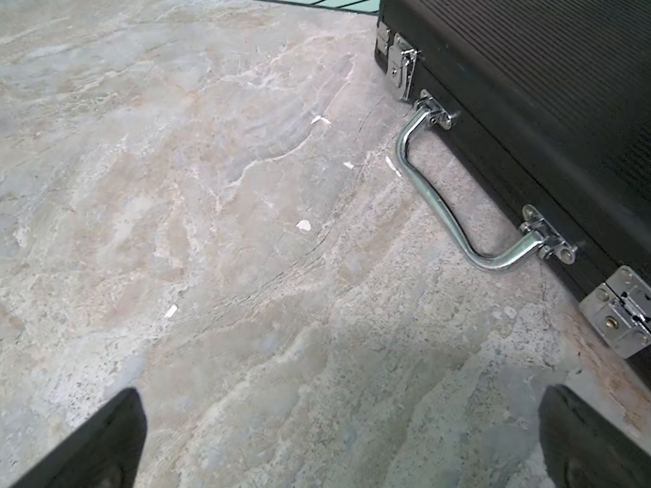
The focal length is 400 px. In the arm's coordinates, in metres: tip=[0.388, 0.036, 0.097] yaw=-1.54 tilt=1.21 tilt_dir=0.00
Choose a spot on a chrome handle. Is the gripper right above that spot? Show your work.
Chrome handle: pixel (541, 237)
Spot straight below the gripper: (320, 480)
Error right in the picture ≈ 0.111 m
Error up in the picture ≈ 0.095 m
Picture right, in the arm's axes = (cos(yaw), sin(yaw)) = (cos(-1.54), sin(-1.54)) = (0.031, -1.000)
Picture up, in the arm's axes = (-sin(yaw), cos(yaw)) = (1.000, 0.031)
Move = error right * picture right + error up * picture up = 0.111 * (0.031, -1.000) + 0.095 * (1.000, 0.031) = (0.098, -0.108) m
New position = tip + move = (0.388, 0.036) + (0.098, -0.108) = (0.486, -0.072) m
Length of the move = sqrt(0.098^2 + (-0.108)^2) = 0.146 m
Lined up (within 0.02 m)? 0.146 >= 0.02, so no
